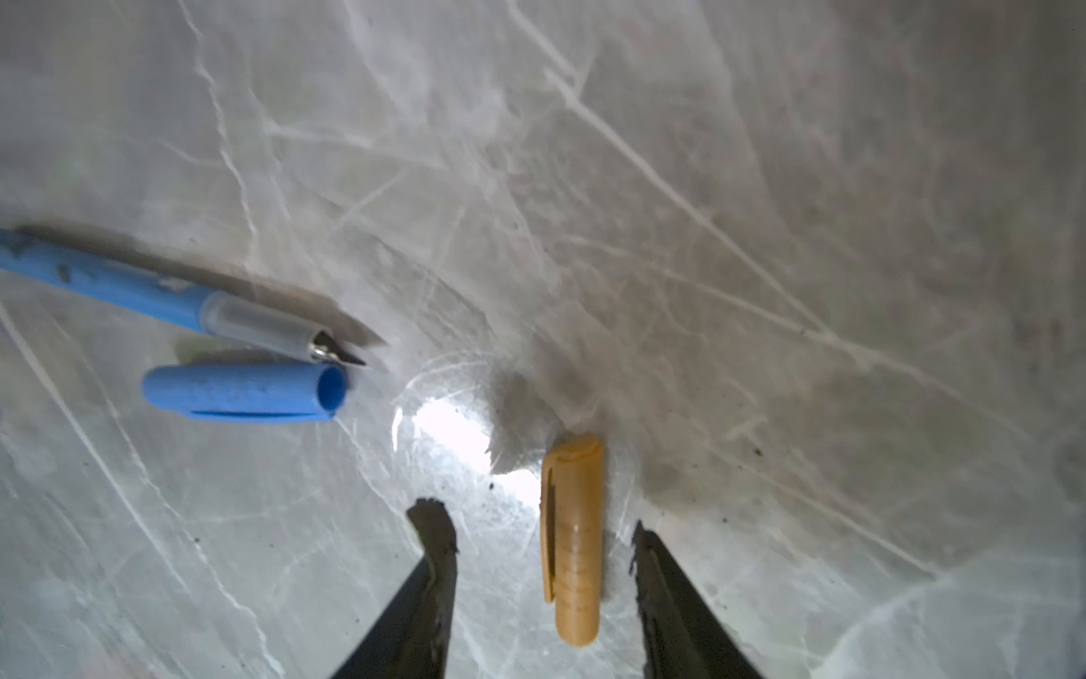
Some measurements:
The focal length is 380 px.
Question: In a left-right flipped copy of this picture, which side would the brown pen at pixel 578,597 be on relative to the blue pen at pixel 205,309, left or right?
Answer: Left

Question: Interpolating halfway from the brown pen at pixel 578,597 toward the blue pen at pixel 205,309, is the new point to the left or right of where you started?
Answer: Left

